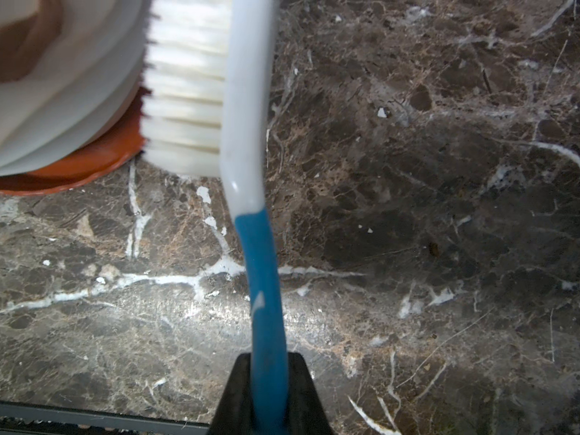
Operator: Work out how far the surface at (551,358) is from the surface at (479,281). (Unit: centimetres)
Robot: 8.1 cm.
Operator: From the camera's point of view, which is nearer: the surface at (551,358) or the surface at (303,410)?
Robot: The surface at (303,410).
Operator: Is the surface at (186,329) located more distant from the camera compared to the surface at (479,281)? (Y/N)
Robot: N.
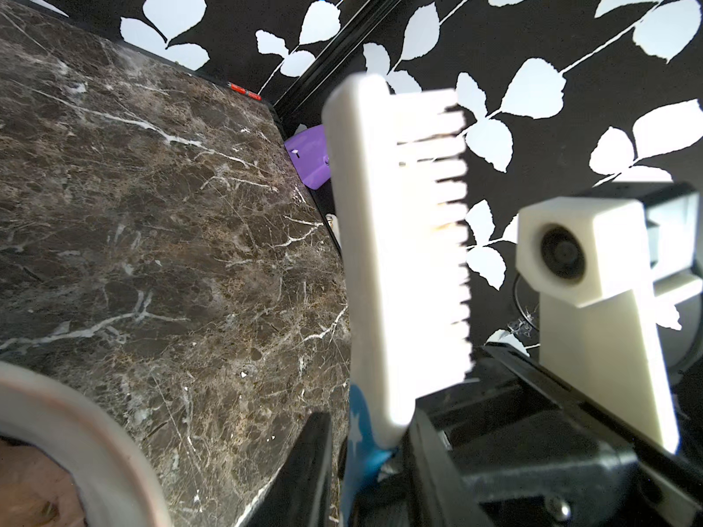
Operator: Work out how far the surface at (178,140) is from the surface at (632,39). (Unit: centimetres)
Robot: 70.2 cm.
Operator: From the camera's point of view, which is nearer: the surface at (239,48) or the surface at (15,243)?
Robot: The surface at (15,243).
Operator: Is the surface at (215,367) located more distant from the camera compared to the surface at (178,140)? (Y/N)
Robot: N.
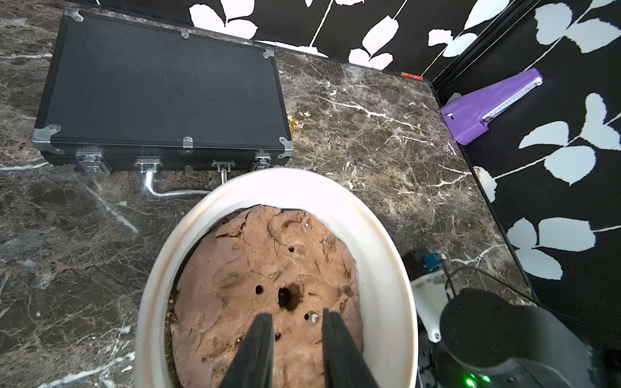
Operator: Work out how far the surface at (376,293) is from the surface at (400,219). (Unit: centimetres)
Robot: 27.8 cm.
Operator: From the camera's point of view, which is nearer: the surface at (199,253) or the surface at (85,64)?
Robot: The surface at (199,253).
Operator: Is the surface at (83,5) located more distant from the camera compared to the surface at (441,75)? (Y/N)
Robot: N.
